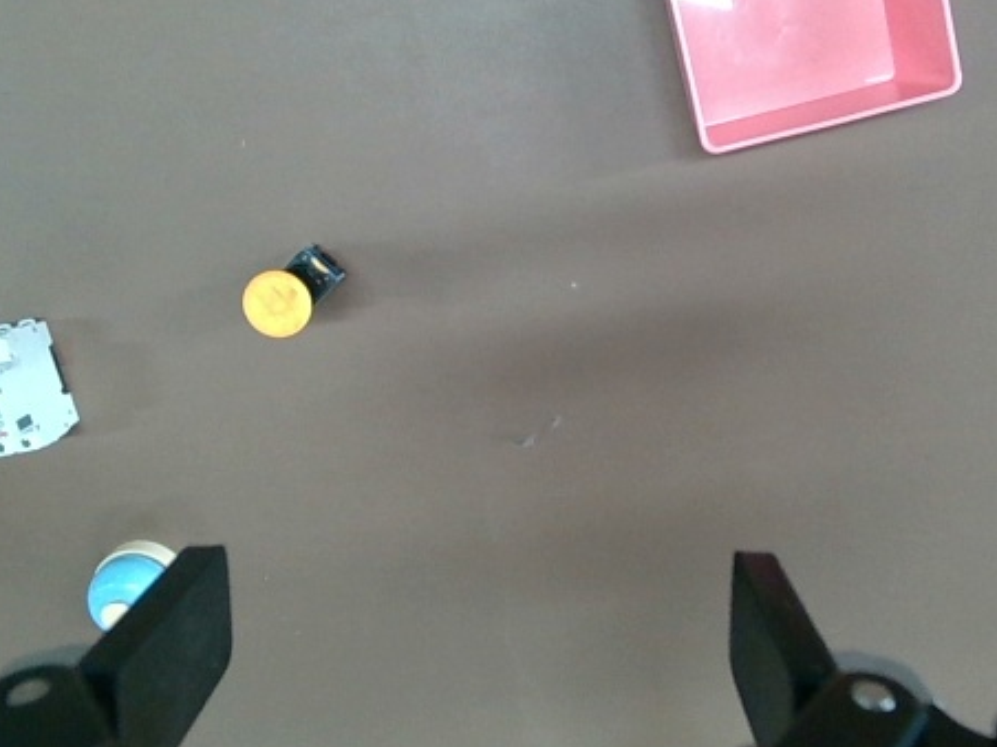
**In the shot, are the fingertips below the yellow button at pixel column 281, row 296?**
Yes.

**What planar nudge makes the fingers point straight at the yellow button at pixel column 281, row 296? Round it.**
The offset is 14 cm left and 0 cm up.

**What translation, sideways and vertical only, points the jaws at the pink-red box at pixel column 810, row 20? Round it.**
18 cm right and 17 cm up, then it's aligned.

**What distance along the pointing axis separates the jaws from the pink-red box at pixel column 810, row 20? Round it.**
It's 38 cm.

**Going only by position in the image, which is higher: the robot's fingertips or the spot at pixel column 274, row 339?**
In the image, the spot at pixel column 274, row 339 appears higher than the robot's fingertips.

